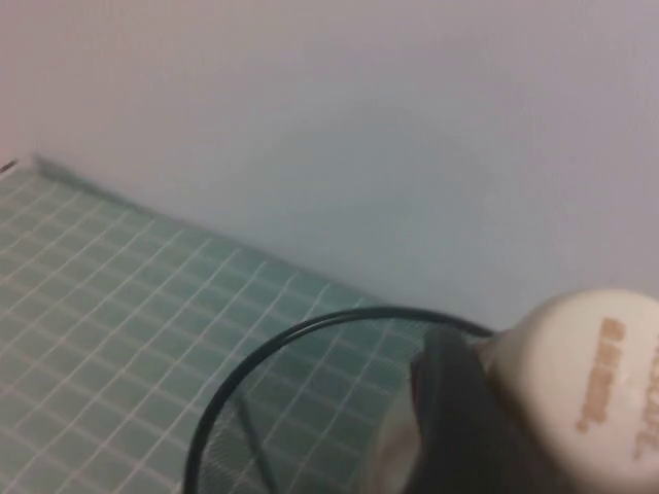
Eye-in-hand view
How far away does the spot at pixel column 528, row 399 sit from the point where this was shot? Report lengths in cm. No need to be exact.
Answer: The spot at pixel column 528, row 399 sits about 10 cm away.
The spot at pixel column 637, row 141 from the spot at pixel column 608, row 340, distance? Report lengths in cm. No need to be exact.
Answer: They're about 39 cm apart.
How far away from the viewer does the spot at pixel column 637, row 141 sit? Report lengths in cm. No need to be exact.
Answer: Around 44 cm.
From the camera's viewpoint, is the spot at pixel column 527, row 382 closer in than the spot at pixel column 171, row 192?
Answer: Yep.
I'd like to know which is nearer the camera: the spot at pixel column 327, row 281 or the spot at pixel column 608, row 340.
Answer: Looks like the spot at pixel column 608, row 340.
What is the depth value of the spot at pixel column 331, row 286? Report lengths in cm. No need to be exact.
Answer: Estimated at 73 cm.
